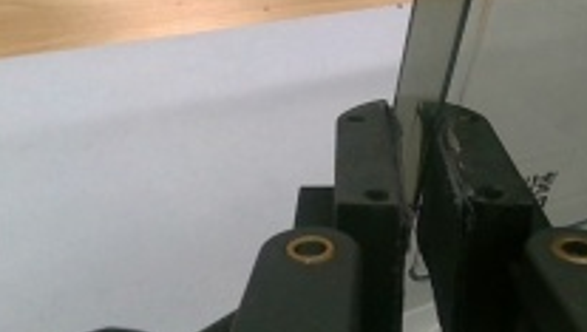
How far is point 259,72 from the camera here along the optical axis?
27.0cm

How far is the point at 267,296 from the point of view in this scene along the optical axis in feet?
0.216

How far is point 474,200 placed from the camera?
0.077 m

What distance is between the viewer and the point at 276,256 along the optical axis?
73 millimetres

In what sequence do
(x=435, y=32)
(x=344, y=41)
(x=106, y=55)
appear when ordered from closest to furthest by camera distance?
(x=435, y=32)
(x=106, y=55)
(x=344, y=41)

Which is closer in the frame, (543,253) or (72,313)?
(543,253)

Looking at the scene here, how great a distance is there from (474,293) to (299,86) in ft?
0.638

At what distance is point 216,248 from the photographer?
0.201m

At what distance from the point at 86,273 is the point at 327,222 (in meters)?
0.126

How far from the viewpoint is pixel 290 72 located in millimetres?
272

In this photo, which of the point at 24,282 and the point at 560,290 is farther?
the point at 24,282

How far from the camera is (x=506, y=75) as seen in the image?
126 mm

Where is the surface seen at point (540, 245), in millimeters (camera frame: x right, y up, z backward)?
(30, -10, -71)

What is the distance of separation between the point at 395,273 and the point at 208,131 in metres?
0.169

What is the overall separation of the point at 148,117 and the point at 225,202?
54 millimetres

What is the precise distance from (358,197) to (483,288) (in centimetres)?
2.0

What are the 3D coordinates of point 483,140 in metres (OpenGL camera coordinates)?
(0.029, 0.004, -0.091)

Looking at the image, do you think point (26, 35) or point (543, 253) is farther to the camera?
point (26, 35)

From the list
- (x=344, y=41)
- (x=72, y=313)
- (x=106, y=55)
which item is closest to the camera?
(x=72, y=313)

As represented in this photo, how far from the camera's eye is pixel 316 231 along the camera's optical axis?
76 mm

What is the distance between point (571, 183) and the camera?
16.2 cm

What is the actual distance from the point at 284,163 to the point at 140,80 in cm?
7.5

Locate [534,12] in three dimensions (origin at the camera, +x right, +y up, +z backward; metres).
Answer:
(0.048, 0.030, -0.117)
